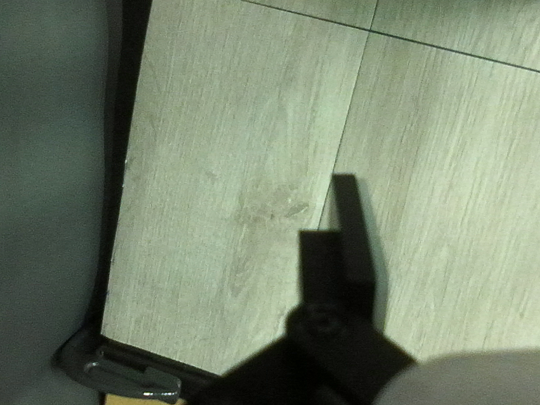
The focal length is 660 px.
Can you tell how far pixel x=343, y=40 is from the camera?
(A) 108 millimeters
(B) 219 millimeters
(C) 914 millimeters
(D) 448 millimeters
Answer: D
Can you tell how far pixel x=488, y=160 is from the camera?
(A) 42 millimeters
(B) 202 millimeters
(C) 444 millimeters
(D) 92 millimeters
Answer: C
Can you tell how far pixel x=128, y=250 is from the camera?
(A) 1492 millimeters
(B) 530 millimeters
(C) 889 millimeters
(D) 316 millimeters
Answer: B
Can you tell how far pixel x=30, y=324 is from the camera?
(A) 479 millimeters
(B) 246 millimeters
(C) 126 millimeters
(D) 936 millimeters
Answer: A
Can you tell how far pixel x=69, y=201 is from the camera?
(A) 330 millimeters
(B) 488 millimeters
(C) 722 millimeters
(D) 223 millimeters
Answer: B
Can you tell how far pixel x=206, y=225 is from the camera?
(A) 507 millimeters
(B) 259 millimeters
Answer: A
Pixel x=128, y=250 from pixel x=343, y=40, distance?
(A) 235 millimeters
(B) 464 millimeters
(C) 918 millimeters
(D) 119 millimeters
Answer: A
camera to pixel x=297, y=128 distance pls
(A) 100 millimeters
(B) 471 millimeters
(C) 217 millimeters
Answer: B
